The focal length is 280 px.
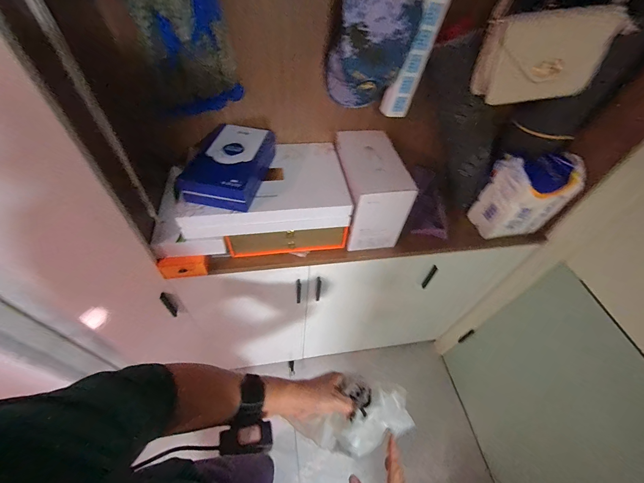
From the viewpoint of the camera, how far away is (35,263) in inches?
30.13

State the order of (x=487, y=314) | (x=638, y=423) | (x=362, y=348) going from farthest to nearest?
(x=362, y=348) → (x=487, y=314) → (x=638, y=423)

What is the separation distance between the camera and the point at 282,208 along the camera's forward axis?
593mm

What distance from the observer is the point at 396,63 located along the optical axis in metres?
0.556

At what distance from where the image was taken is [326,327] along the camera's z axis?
118.8cm

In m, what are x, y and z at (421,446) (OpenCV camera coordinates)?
(0.450, 0.932, 1.294)

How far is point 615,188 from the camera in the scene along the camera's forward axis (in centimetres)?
67.8

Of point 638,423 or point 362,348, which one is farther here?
point 362,348

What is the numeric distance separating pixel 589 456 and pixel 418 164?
1046 millimetres

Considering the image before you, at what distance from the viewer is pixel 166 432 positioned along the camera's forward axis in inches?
14.34

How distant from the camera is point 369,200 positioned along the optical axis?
1.969 feet

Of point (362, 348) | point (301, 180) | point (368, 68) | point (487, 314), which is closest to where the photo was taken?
point (368, 68)

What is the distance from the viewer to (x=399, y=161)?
0.667 metres

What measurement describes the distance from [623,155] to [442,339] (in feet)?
3.400

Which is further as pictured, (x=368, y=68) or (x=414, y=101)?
(x=414, y=101)

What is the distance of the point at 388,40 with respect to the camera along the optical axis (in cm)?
52.2

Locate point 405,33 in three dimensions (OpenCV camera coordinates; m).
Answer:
(0.152, -0.379, 0.518)

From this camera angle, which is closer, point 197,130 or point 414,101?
point 197,130

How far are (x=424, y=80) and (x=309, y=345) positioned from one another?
105.2cm

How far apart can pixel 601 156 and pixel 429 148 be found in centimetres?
39.7

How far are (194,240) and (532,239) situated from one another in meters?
0.924

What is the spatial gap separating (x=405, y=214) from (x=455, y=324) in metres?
0.819

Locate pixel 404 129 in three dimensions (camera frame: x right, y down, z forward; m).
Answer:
(0.245, -0.333, 0.846)
